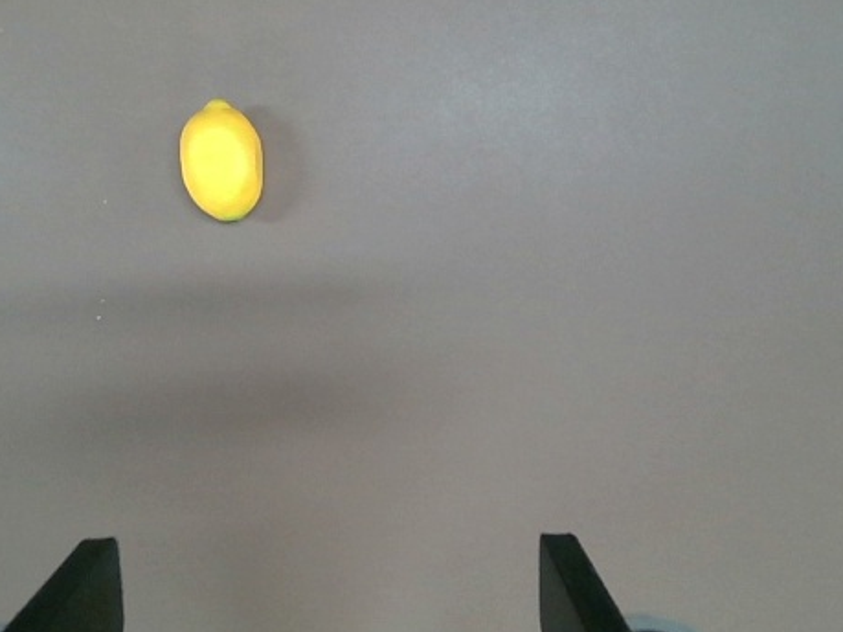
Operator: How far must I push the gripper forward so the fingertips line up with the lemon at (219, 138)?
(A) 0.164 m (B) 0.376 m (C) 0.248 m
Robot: (B) 0.376 m
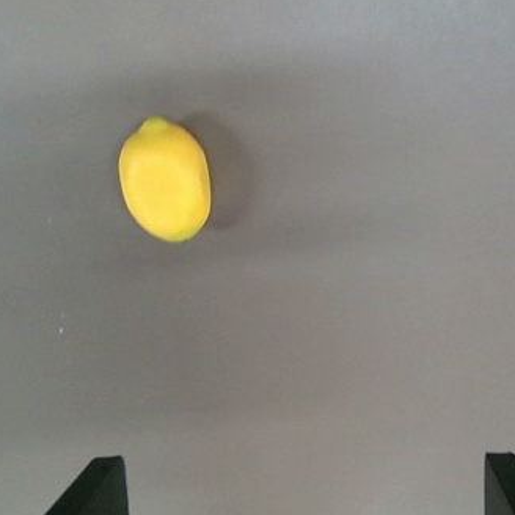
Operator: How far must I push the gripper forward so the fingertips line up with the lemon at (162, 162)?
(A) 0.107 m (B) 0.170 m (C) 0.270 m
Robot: (C) 0.270 m
